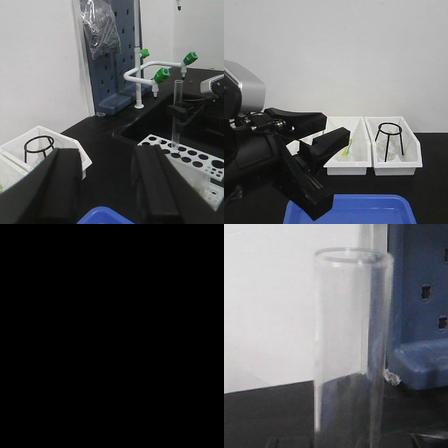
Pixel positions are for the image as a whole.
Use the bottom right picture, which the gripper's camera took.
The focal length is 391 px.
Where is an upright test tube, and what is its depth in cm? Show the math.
Location: (348, 356)
Endpoints: (314, 405), (382, 405)
Span in the image = 382 − 314 = 68 px
Physical span ≈ 1.7 cm
Distance = focal length × physical span / span in the image = 391 × 1.7 / 68 = 9.8 cm
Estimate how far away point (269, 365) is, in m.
0.630
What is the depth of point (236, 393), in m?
0.624
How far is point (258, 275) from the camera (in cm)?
57.0
